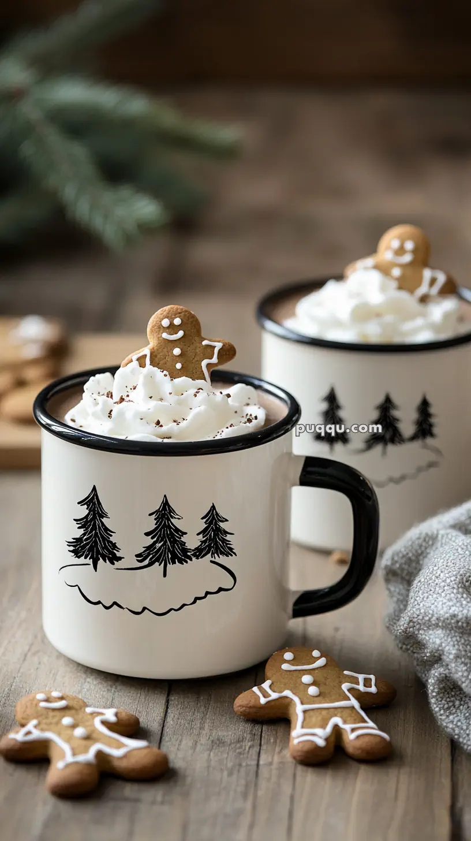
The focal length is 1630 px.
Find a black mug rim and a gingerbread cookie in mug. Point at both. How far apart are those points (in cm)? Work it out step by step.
Black mug rim: at (164, 446), depth ≈ 51.1 cm
Gingerbread cookie in mug: at (181, 346), depth ≈ 53.9 cm
Offset across the image ≈ 3.3 cm
Depth offset = 53.9 − 51.1 = 2.8 cm
Straight-line distance = √(offset across the image² + depth offset²) = √(3.3² + 2.8²) = 4.3 cm
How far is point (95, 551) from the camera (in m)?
0.527
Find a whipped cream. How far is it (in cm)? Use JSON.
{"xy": [163, 408], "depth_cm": 52.3}
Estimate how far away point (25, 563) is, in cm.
63.8
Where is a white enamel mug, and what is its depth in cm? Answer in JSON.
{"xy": [181, 543], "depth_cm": 52.3}
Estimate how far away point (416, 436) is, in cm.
63.7
